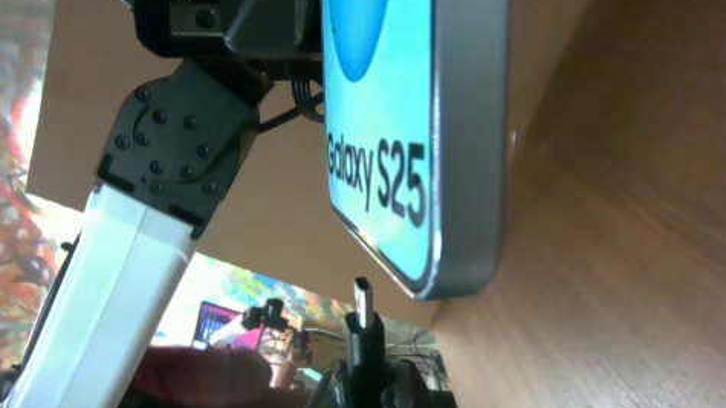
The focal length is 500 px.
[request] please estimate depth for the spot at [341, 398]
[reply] 7.9 cm
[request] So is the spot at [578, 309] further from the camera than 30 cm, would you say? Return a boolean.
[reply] true
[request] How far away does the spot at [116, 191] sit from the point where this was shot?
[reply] 24.5 cm
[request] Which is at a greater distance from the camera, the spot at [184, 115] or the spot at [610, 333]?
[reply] the spot at [610, 333]
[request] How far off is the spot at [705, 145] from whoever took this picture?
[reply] 45.7 cm
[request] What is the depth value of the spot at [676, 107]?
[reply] 50.9 cm
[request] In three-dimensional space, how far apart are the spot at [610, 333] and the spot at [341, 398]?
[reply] 49.3 cm
